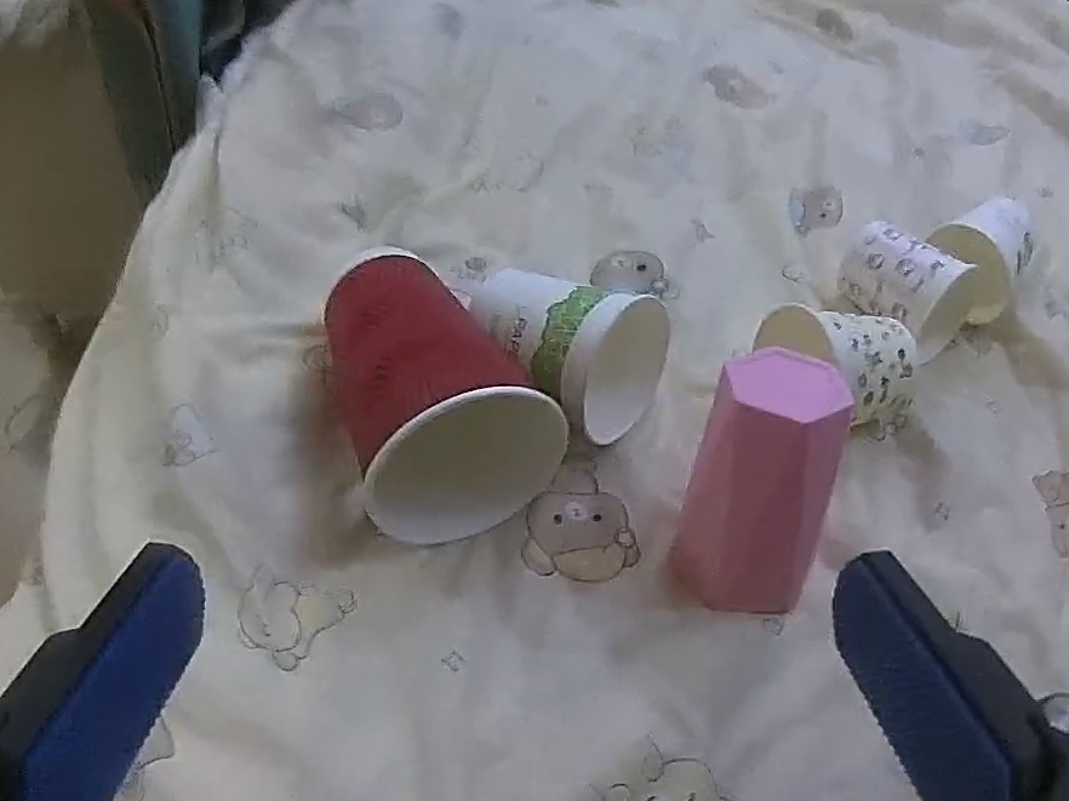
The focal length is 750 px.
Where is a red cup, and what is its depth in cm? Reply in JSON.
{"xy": [453, 440], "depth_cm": 28.1}
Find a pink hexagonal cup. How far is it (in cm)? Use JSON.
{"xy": [777, 429], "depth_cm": 24.9}
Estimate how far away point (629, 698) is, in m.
0.25
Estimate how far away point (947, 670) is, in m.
0.07
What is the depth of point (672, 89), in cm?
60.0
